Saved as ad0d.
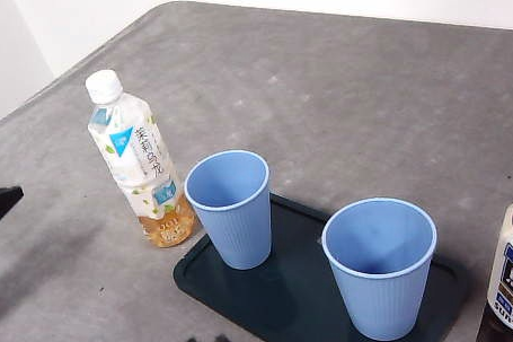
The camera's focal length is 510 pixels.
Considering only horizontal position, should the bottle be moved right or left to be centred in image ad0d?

Right

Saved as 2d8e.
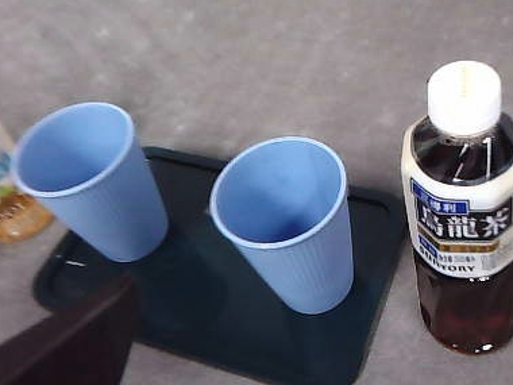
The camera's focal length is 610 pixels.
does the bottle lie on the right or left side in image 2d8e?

Right

